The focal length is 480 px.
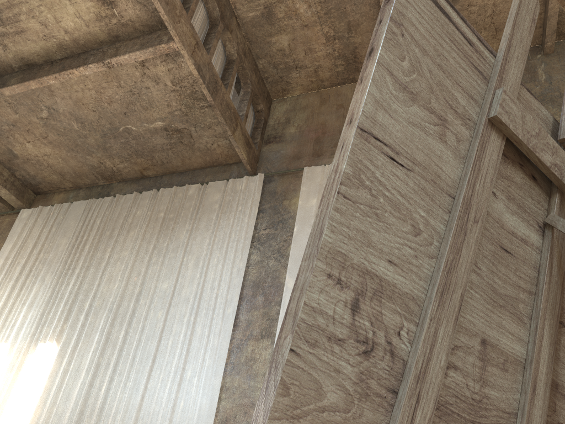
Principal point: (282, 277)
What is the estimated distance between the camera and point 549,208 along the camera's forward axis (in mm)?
679

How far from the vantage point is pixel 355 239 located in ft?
1.55

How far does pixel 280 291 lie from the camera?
31.5 ft

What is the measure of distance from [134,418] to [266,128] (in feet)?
25.3

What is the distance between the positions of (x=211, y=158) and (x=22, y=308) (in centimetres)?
585

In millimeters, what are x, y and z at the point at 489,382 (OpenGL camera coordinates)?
(242, -122, -568)

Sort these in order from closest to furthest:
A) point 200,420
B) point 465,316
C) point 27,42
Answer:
1. point 465,316
2. point 200,420
3. point 27,42

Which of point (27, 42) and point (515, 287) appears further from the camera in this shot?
point (27, 42)

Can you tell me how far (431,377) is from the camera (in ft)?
1.63

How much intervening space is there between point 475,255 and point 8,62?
1254 centimetres

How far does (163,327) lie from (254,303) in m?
1.95

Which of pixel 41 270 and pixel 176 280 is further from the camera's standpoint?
pixel 41 270

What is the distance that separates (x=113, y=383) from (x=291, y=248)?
4450mm

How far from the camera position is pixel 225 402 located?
870cm

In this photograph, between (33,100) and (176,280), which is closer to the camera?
(176,280)

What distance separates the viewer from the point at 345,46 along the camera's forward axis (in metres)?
11.5

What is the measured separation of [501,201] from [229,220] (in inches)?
412

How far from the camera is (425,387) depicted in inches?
19.3

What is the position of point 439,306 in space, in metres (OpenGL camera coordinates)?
(0.17, -0.03, -0.51)

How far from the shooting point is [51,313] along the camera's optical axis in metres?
11.2

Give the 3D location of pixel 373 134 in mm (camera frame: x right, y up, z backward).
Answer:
(93, 147, -498)

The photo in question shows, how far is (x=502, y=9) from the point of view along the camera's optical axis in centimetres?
1025

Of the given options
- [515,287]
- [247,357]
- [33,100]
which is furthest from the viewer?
[33,100]
